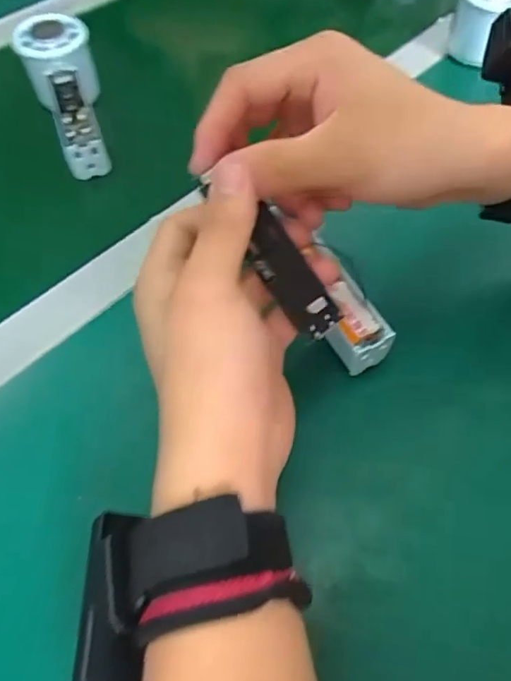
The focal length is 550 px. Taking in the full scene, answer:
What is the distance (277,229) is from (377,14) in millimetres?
613

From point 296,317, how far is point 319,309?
12 mm

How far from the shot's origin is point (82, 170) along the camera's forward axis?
0.425m

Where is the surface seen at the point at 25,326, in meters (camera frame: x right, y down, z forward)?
(-0.144, -0.010, 0.356)

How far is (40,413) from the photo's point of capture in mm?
320

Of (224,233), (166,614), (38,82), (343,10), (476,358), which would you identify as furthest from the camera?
(343,10)

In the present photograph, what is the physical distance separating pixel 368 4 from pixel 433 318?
543 mm

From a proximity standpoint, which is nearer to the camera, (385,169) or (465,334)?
(385,169)

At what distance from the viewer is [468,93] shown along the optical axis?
1.647 feet

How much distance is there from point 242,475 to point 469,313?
23.0 cm

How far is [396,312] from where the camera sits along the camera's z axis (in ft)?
1.192

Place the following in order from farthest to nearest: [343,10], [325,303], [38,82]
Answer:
[343,10]
[38,82]
[325,303]

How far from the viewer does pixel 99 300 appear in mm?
376

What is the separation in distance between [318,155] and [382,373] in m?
0.151

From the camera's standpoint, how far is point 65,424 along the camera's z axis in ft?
1.065

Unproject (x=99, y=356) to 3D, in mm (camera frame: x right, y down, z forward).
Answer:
(-92, 9, 335)

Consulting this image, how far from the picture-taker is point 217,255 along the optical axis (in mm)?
212

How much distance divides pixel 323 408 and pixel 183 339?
119mm

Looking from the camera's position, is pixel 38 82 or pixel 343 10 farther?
pixel 343 10

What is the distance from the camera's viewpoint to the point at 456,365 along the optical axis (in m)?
0.338

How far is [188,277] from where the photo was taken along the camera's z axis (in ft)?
0.693

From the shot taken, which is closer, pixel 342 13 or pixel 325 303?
pixel 325 303

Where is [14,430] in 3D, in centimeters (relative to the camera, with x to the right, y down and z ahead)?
(-13.1, 4.9, 31.5)
